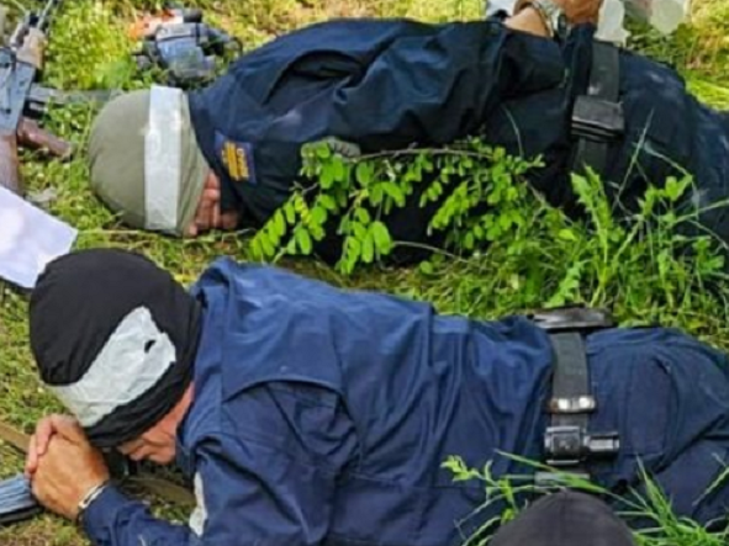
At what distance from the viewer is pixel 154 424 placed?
11.5 ft

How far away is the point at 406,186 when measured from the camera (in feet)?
14.4

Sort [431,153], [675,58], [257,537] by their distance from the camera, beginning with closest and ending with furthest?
[257,537]
[431,153]
[675,58]

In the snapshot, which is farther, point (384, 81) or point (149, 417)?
point (384, 81)

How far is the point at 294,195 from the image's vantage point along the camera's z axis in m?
4.46

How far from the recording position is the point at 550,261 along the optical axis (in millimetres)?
4401

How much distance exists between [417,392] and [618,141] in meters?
1.20

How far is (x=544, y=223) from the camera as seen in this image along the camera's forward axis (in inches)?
174

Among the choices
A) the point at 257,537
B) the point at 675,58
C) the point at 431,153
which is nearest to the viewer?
the point at 257,537

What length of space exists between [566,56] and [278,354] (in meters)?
1.46

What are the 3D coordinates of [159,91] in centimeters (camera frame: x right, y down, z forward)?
(-59, -52, 462)

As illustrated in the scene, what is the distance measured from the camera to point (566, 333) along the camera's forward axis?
3.73 m

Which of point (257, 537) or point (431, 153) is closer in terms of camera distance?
point (257, 537)

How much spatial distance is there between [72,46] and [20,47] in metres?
0.22

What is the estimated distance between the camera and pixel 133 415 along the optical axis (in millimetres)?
3480

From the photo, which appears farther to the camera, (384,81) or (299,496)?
(384,81)

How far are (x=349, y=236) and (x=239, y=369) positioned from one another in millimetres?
1102

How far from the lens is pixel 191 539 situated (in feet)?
11.2

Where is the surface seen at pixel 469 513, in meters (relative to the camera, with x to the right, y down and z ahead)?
(0.23, 0.53, 3.54)

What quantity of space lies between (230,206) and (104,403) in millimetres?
1309

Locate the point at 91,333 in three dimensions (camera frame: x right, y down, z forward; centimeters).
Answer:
(-57, 13, 338)

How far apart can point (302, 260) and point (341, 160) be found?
460 mm

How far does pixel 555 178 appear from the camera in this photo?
445cm
